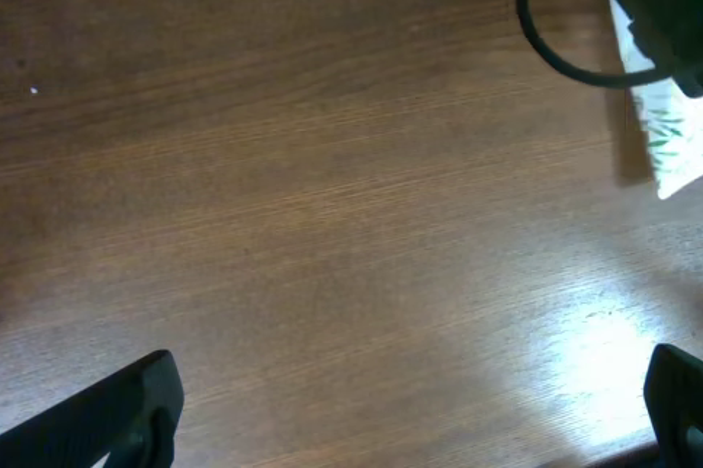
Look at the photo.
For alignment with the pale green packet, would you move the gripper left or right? Right
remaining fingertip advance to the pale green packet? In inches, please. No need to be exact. 10 inches
